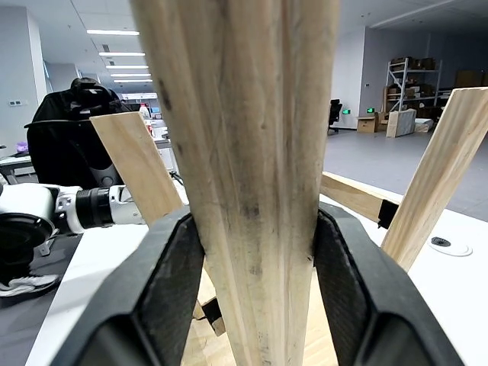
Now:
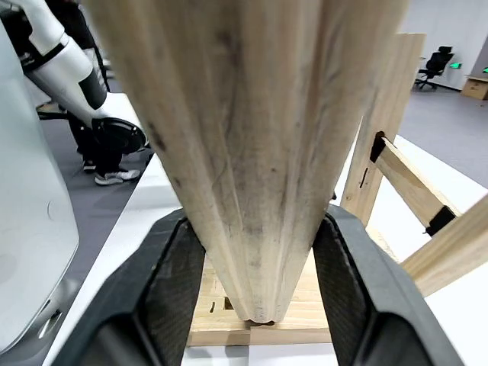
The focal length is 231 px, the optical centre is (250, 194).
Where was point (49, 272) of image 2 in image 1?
out of view
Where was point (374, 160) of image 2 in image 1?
hidden
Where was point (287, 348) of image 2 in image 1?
out of view
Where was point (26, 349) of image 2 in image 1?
out of view
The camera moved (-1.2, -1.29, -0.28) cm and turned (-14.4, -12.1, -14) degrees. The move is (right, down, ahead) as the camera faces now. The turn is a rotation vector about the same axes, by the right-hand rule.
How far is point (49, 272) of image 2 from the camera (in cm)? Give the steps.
Same point in image 1: out of view, so can't triangulate
Estimated depth ≈ 22.0 cm
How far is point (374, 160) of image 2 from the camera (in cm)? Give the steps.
Same point in image 1: hidden, so can't triangulate
Estimated depth ≈ 25.7 cm
